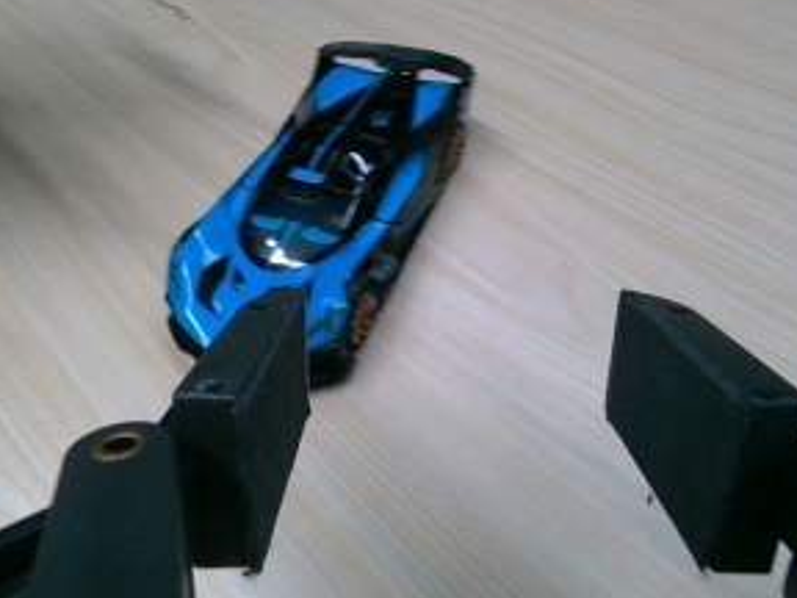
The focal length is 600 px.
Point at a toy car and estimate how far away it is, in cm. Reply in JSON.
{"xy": [314, 225], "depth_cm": 19.7}
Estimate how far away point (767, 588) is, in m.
0.144
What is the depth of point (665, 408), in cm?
8.5
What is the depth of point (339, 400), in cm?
18.3
